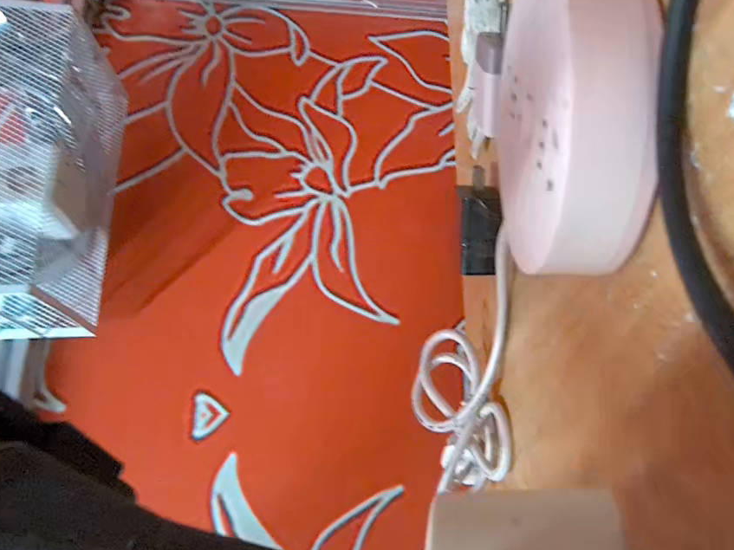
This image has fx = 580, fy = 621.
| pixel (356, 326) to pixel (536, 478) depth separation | 36.3 cm |
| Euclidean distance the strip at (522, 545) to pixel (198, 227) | 65.4 cm |
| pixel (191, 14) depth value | 78.5 cm |
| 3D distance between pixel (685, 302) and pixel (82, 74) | 62.3 cm |
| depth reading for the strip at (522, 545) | 8.1 cm |
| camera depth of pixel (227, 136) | 73.4 cm |
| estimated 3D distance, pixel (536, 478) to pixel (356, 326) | 37.8 cm |
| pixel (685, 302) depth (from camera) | 13.8 cm |
